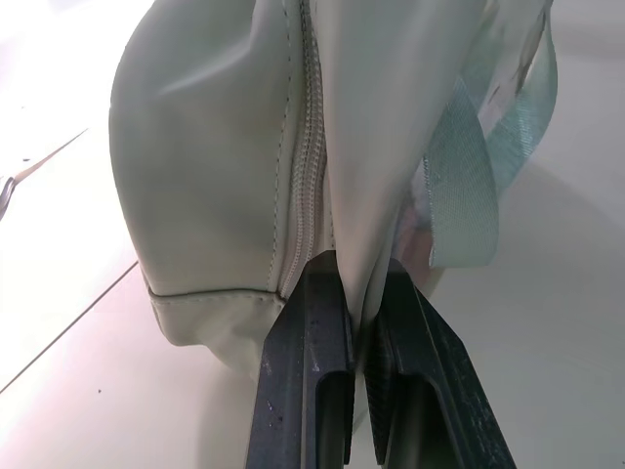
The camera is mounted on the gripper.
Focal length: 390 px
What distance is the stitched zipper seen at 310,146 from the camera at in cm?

Close to 8.7 cm.

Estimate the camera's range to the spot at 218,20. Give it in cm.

Around 8.8 cm.

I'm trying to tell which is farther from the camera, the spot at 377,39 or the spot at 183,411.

The spot at 183,411 is the farther one.

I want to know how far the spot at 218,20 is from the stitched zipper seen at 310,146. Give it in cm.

Estimated: 3.7 cm.

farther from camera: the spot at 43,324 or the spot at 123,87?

I'd go with the spot at 43,324.

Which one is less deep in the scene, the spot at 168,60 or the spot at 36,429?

The spot at 168,60, by the look of it.

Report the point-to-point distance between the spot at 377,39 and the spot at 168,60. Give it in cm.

It comes to 5.3 cm.

